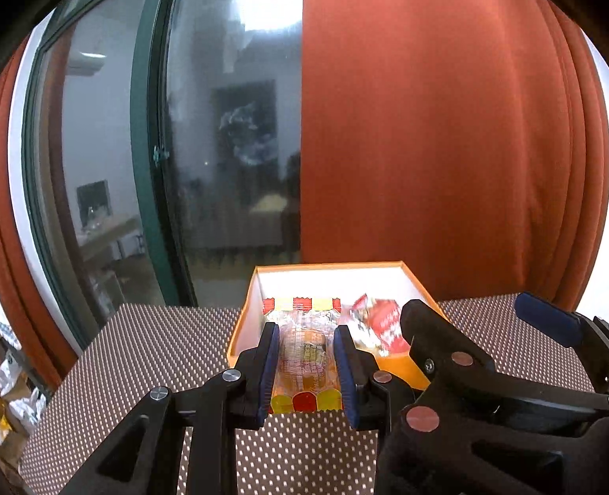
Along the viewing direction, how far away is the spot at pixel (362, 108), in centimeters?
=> around 36.3 centimeters
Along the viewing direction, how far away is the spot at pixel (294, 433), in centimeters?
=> around 26.9 centimeters
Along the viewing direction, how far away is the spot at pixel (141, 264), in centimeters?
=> around 78.7 centimeters
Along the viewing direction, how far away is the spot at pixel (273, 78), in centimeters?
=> around 52.1 centimeters
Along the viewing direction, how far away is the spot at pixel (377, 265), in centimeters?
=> around 48.7 centimeters
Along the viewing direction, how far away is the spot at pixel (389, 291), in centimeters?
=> around 49.9 centimeters
